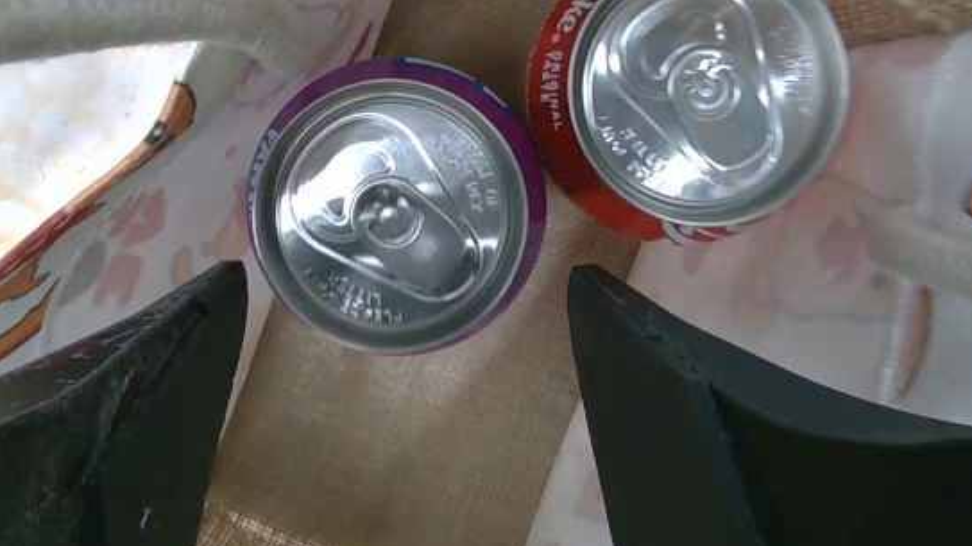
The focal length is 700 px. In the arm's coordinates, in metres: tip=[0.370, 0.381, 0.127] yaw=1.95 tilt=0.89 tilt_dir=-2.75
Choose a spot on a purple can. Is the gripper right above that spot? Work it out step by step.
Purple can: at (394, 206)
Spot straight below the gripper: (408, 271)
Gap right in the image ~ -0.002 m
Gap up in the image ~ 0.014 m
Image right, in the arm's axes = (cos(yaw), sin(yaw)) = (cos(1.95), sin(1.95)) = (-0.370, 0.929)
Image up, in the arm's axes = (-sin(yaw), cos(yaw)) = (-0.929, -0.370)
Move = gap right * image right + gap up * image up = -0.002 * (-0.370, 0.929) + 0.014 * (-0.929, -0.370) = (-0.012, -0.007) m
Goal = tip + move = (0.370, 0.381) + (-0.012, -0.007) = (0.358, 0.374) m
Distance to move = sqrt((-0.012)**2 + (-0.007)**2) = 0.014 m
Lined up (within 0.02 m)? 0.014 < 0.02, so yes
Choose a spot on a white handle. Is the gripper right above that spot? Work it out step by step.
White handle: at (68, 9)
Spot straight below the gripper: (408, 271)
Gap right in the image ~ -0.029 m
Gap up in the image ~ 0.034 m
Image right, in the arm's axes = (cos(yaw), sin(yaw)) = (cos(1.95), sin(1.95)) = (-0.370, 0.929)
Image up, in the arm's axes = (-sin(yaw), cos(yaw)) = (-0.929, -0.370)
Move = gap right * image right + gap up * image up = -0.029 * (-0.370, 0.929) + 0.034 * (-0.929, -0.370) = (-0.021, -0.040) m
Goal = tip + move = (0.370, 0.381) + (-0.021, -0.040) = (0.349, 0.341) m
Distance to move = sqrt((-0.021)**2 + (-0.040)**2) = 0.045 m
Lined up (within 0.02 m)? 0.045 >= 0.02, so no
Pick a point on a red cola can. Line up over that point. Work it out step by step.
Red cola can: at (695, 97)
Spot straight below the gripper: (408, 271)
Gap right in the image ~ 0.056 m
Gap up in the image ~ 0.035 m
Image right, in the arm's axes = (cos(yaw), sin(yaw)) = (cos(1.95), sin(1.95)) = (-0.370, 0.929)
Image up, in the arm's axes = (-sin(yaw), cos(yaw)) = (-0.929, -0.370)
Move = gap right * image right + gap up * image up = 0.056 * (-0.370, 0.929) + 0.035 * (-0.929, -0.370) = (-0.053, 0.039) m
Goal = tip + move = (0.370, 0.381) + (-0.053, 0.039) = (0.317, 0.420) m
Distance to move = sqrt((-0.053)**2 + 0.039**2) = 0.066 m
Lined up already (within 0.02 m)? 0.066 >= 0.02, so no
